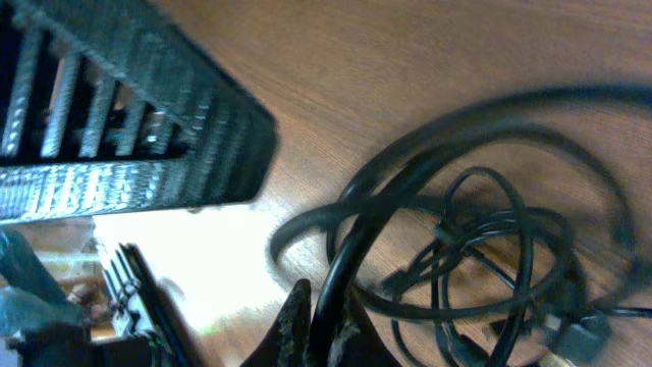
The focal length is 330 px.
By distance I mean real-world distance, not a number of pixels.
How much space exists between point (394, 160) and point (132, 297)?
39.2 centimetres

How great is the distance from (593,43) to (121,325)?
1.918 feet

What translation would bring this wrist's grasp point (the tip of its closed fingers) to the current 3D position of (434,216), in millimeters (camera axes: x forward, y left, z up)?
(176, -91, 6)

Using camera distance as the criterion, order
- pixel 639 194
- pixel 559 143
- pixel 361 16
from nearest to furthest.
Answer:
pixel 639 194 < pixel 559 143 < pixel 361 16

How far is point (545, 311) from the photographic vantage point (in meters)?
0.215

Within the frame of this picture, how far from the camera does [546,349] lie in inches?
8.40

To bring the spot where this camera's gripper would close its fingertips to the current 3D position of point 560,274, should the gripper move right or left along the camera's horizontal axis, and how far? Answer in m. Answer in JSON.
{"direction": "right", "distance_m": 0.153}

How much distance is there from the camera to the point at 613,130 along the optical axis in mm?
218

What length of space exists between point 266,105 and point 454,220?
268 mm

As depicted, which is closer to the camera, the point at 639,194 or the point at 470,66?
the point at 639,194

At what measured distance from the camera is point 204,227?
1.438 feet

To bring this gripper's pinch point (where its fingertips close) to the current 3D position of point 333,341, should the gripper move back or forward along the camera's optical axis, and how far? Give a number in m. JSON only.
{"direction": "back", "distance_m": 0.033}

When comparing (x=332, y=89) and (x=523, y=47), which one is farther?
(x=332, y=89)

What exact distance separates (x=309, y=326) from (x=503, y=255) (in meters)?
0.219

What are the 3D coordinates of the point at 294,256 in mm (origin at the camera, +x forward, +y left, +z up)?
(345, 29, -77)

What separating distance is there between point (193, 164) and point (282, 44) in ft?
1.319

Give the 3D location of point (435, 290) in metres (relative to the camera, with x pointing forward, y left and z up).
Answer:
(0.259, -0.088, -0.085)

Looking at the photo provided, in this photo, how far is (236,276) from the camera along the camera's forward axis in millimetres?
386

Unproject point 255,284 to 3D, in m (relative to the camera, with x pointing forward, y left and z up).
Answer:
(0.367, 0.076, -0.114)

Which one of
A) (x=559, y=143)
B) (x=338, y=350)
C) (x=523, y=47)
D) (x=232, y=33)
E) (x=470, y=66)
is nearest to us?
(x=338, y=350)

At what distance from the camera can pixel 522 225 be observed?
228mm

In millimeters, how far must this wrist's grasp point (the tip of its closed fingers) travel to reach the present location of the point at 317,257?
237

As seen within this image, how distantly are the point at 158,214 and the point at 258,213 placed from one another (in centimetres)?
21.3

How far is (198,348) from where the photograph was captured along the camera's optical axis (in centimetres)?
39.8

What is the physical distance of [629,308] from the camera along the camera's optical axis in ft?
0.645

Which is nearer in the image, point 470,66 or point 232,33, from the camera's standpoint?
point 470,66

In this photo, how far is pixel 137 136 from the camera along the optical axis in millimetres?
64
